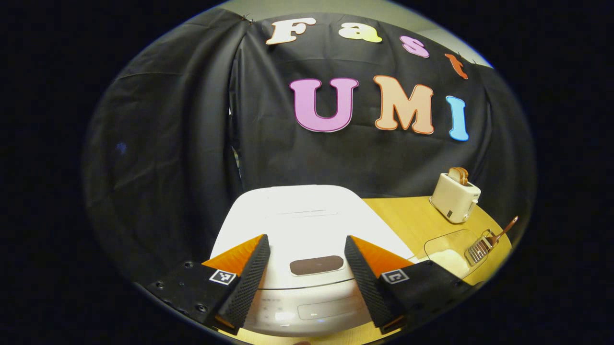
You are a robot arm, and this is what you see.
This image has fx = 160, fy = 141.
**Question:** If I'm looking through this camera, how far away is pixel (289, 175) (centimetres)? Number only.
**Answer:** 69.8

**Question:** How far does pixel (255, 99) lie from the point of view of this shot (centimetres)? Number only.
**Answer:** 57.5

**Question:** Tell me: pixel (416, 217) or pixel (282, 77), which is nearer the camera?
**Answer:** pixel (416, 217)

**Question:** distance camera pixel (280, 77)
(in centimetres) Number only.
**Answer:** 56.6

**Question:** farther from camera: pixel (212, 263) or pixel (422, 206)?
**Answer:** pixel (422, 206)

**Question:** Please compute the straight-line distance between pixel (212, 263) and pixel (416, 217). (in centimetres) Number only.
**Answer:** 60.9

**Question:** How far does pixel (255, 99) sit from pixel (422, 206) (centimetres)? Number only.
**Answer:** 90.5

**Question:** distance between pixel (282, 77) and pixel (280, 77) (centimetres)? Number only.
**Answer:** 1.2

